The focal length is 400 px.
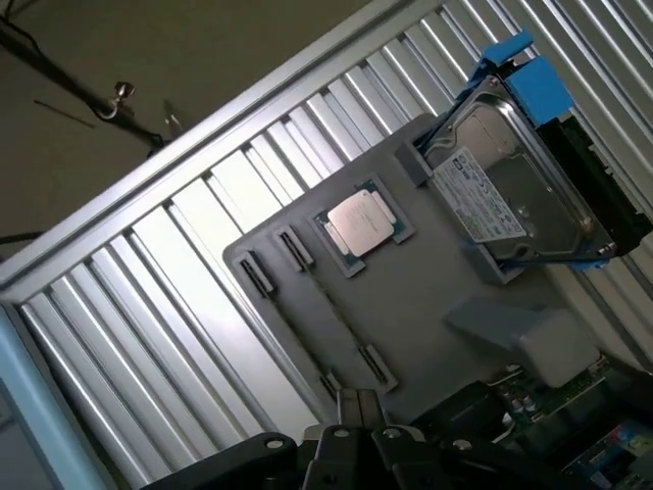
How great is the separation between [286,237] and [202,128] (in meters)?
0.12

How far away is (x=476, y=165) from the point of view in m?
0.23

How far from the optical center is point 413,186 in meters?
0.32

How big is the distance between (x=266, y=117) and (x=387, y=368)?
8.74 inches

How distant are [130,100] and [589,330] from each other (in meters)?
0.59

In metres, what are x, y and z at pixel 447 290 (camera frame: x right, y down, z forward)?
(0.097, 0.032, 0.320)

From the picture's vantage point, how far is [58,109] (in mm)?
1247

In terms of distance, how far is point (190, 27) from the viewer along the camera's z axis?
123.1 cm

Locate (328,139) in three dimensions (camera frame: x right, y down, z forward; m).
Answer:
(0.002, -0.092, 0.334)

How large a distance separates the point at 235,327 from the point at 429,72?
0.27 m

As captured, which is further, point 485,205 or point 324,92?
point 324,92

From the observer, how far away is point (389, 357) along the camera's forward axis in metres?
0.32

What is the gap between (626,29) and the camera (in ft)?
1.14

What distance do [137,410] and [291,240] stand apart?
7.43 inches

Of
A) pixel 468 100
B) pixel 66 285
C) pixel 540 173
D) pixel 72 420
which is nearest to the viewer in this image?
pixel 540 173

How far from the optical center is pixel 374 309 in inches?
12.54

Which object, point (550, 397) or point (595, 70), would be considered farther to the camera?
point (595, 70)

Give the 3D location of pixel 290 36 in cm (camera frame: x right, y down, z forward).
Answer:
(-10.8, -65.3, 121.9)

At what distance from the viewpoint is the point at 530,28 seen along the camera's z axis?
13.51 inches

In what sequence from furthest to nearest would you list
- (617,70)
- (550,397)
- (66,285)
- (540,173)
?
(617,70)
(66,285)
(550,397)
(540,173)

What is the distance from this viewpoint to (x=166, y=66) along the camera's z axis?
4.011ft

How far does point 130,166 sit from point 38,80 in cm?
41.5

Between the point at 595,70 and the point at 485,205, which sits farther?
the point at 595,70
